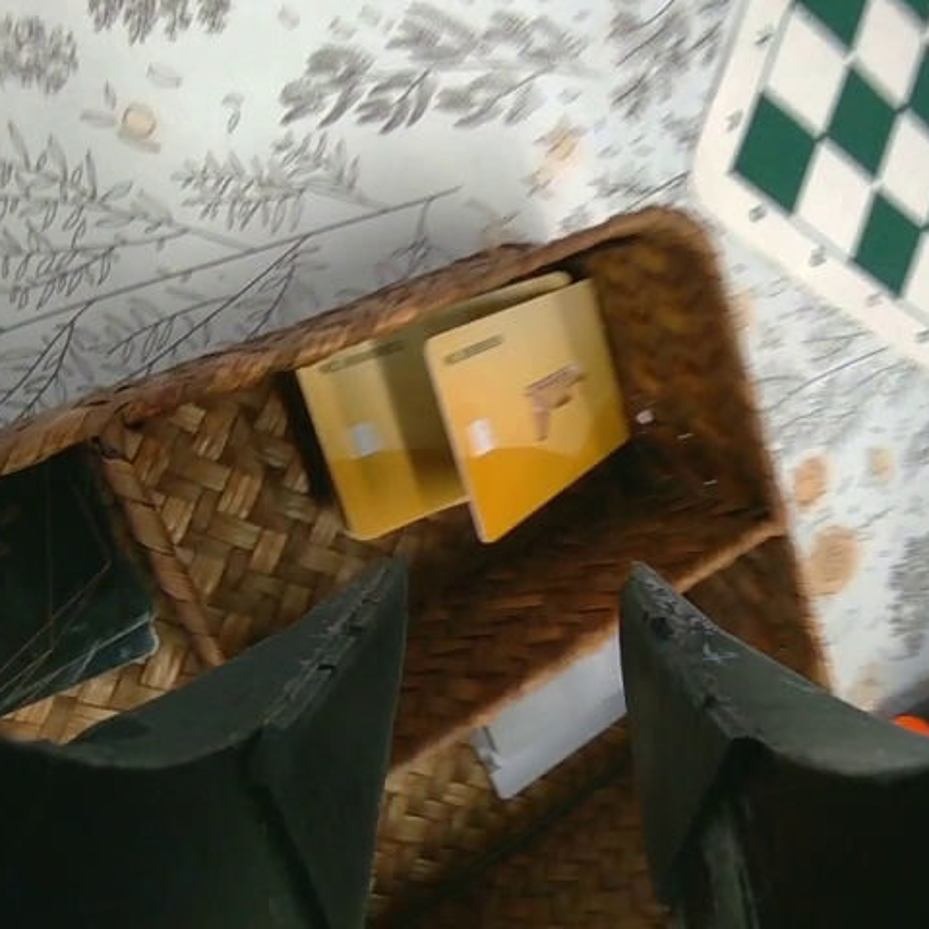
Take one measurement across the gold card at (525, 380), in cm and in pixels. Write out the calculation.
Physical span ≈ 5.4 cm
Edges: (504, 309), (560, 493)
Apparent span = √((560 − 504)² + (493 − 309)²) = 192 px
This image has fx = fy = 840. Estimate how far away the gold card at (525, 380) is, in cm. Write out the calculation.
Distance from the camera = focal length × physical span ÷ apparent span = 840 × 5.4 ÷ 192 = 23.6 cm
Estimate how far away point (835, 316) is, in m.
0.348
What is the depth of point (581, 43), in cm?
28.0
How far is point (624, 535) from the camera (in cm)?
26.3
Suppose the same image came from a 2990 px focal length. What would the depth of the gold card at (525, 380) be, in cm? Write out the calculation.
Distance from the camera = focal length × physical span ÷ apparent span = 2990 × 5.4 ÷ 192 = 84.1 cm
